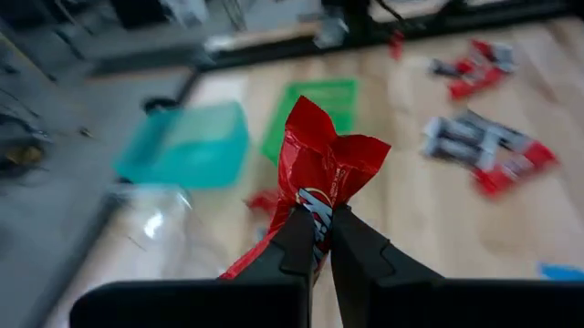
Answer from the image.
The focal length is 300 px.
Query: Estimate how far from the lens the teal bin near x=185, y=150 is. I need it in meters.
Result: The camera is 0.513 meters from the teal bin near x=185, y=150.
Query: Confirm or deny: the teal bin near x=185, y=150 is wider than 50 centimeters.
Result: No.
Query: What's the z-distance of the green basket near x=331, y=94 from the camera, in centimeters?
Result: It's roughly 45.7 centimeters from the lens.
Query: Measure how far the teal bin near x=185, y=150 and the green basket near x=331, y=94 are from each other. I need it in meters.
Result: They're about 0.266 meters apart.
